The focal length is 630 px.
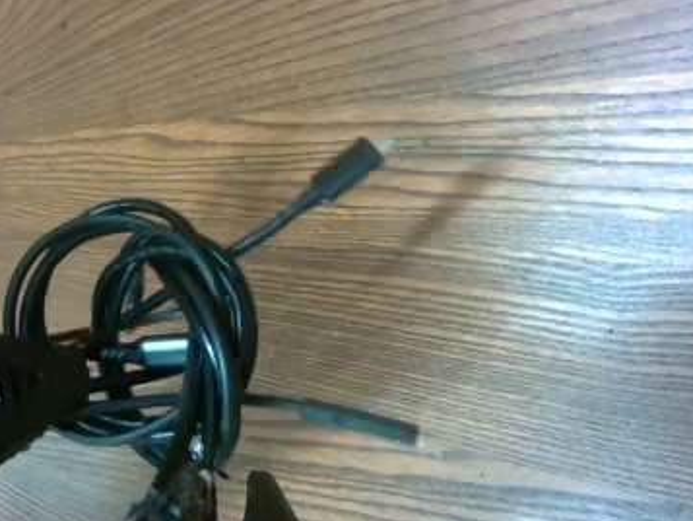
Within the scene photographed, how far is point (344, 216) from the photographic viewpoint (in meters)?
0.329

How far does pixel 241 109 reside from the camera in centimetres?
35.8

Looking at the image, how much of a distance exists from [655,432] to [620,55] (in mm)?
148

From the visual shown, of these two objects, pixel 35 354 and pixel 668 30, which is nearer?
pixel 35 354

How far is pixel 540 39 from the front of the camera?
0.283 m

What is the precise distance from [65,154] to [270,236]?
197 mm

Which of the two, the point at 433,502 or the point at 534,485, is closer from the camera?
the point at 534,485

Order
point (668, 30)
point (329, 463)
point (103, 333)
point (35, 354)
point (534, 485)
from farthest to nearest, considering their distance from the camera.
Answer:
1. point (329, 463)
2. point (534, 485)
3. point (668, 30)
4. point (103, 333)
5. point (35, 354)

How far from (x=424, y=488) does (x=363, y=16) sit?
0.233 metres

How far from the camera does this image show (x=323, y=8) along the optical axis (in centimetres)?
33.1

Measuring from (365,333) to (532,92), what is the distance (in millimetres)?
134

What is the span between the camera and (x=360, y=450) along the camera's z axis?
0.329m

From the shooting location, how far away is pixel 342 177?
0.328 meters

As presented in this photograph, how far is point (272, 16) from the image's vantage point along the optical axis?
0.347m

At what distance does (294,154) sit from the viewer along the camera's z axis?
342mm

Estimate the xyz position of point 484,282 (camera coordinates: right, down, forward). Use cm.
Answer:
(6.0, 1.0, 29.6)

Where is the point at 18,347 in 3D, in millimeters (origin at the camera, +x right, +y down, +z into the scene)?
(-95, 25, 169)

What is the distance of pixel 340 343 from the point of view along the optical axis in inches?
13.05

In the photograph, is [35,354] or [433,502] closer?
[35,354]

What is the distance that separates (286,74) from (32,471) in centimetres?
37.1

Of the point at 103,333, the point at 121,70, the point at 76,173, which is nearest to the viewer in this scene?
the point at 103,333

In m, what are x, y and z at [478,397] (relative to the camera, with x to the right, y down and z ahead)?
(0.058, 0.062, 0.299)

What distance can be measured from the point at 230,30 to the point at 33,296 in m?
0.226
